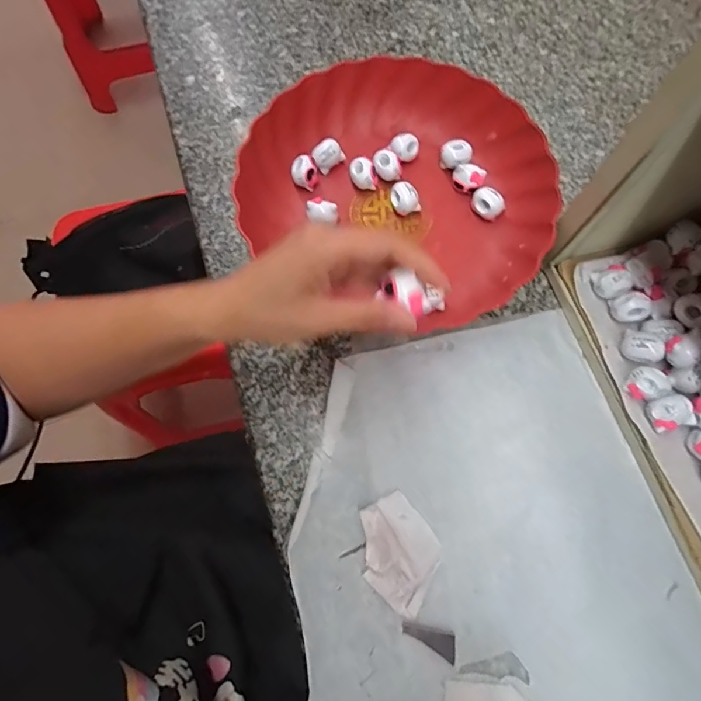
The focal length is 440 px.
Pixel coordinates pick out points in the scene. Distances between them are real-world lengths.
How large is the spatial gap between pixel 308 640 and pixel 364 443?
12.9 centimetres

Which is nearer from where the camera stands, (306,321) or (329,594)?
(306,321)

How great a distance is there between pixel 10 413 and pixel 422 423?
272 mm

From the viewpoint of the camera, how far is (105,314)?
0.896 ft

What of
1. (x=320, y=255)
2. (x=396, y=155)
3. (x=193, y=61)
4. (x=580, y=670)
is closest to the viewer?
(x=320, y=255)

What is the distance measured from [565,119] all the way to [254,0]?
34.5cm

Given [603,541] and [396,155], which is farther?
[396,155]

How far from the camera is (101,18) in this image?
1.582 meters

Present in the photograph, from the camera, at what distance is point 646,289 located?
32.8 cm

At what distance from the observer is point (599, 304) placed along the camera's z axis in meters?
0.339

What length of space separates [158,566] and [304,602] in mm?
119

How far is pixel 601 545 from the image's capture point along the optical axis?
0.296 m

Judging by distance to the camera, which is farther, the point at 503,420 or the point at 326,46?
the point at 326,46

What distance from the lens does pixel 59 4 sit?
134.8 cm

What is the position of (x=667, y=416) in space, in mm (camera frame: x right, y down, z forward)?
(212, 44, 296)

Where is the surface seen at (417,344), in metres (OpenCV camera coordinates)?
(0.052, -0.004, 0.343)

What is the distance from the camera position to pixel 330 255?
21.7cm

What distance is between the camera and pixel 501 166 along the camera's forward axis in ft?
1.249

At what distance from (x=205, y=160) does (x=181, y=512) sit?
1.031 ft

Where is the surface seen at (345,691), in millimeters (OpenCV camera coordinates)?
(-3, 211, 274)

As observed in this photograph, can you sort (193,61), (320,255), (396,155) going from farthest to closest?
1. (193,61)
2. (396,155)
3. (320,255)

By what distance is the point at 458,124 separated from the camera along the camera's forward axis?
39.6 centimetres

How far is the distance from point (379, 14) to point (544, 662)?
58.6cm
